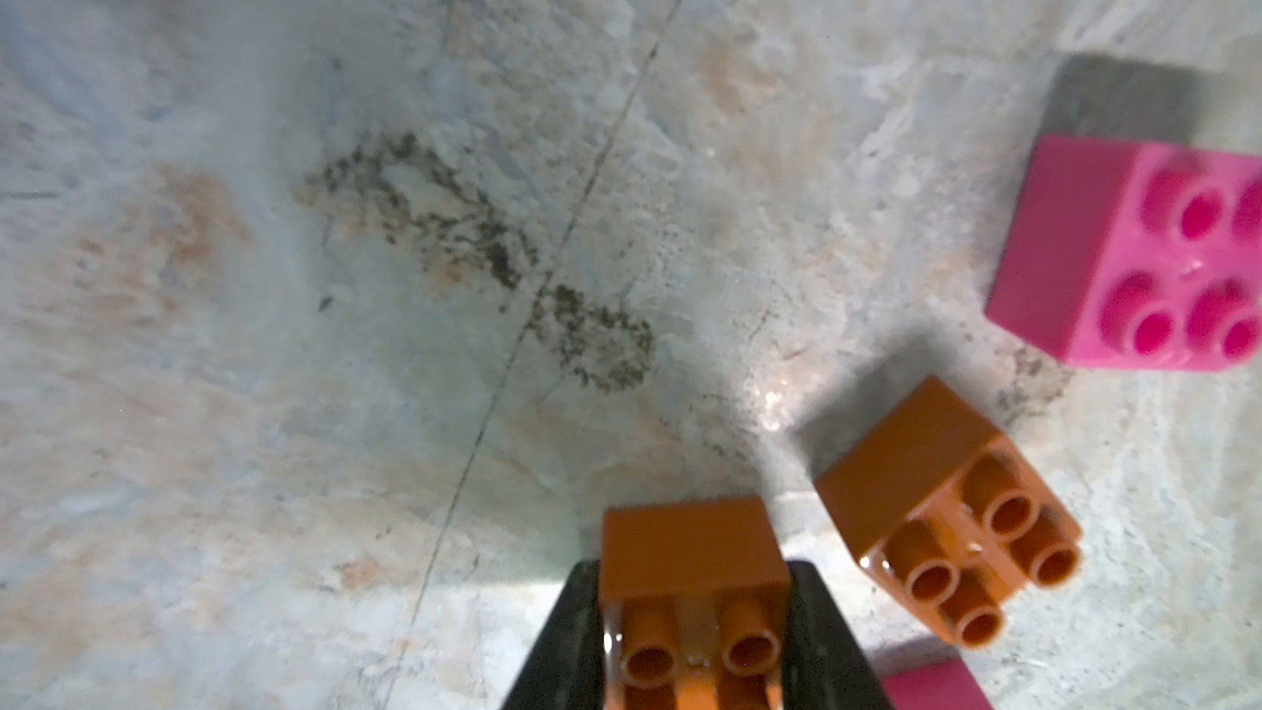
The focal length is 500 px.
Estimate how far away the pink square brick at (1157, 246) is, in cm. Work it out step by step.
Actual size ≈ 3.1 cm
Opposite edges: (1142, 368), (1171, 145)
Size in the image = √((1171 − 1142)² + (368 − 145)²) = 225 px
Distance = focal length × actual size / size in the image = 500 × 3.1 / 225 = 6.9 cm
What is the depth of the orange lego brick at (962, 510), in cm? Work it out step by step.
Actual size ≈ 3.2 cm
Opposite edges: (882, 586), (1021, 455)
Size in the image = √((1021 − 882)² + (586 − 455)²) = 191 px
Distance = focal length × actual size / size in the image = 500 × 3.2 / 191 = 8.4 cm
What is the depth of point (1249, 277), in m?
0.078
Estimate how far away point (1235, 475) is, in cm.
11.8
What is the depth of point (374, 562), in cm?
9.4
